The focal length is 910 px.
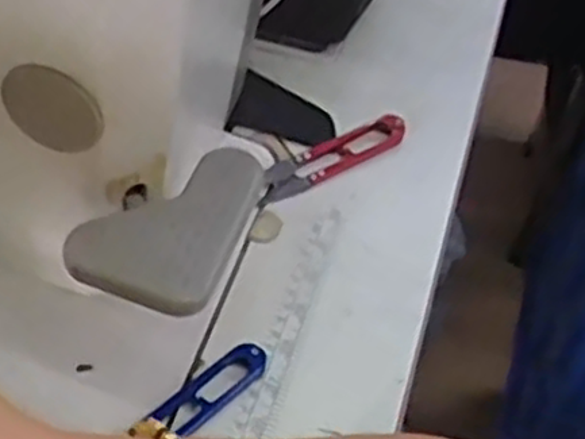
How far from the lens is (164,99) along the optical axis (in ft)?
1.323

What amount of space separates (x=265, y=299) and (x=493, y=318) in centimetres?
80.8

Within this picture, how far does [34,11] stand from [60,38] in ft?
0.052

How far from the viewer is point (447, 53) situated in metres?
0.636

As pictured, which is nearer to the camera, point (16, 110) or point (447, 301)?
point (16, 110)

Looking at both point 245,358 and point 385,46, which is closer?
point 245,358

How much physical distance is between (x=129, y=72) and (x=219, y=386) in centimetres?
17.2

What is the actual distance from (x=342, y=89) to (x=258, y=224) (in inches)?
5.21

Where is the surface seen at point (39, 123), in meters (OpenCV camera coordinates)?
(-0.111, -0.042, 0.395)

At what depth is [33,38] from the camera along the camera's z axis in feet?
1.200

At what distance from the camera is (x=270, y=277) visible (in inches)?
20.26

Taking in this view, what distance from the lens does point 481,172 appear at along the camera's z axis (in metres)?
1.559

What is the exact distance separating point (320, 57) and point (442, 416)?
729mm

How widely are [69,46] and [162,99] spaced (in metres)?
0.051

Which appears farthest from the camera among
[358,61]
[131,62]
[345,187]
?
[358,61]

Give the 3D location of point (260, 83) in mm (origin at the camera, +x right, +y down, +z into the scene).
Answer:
(-22, -92, 616)

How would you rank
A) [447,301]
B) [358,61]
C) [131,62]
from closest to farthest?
1. [131,62]
2. [358,61]
3. [447,301]

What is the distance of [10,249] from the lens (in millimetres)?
480

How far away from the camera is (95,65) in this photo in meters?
0.376

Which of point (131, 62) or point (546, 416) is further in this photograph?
point (546, 416)

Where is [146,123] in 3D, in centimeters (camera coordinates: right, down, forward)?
(-6.6, -4.3, 40.8)

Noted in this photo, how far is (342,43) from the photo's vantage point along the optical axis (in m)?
0.638

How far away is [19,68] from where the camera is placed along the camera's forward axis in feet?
1.243
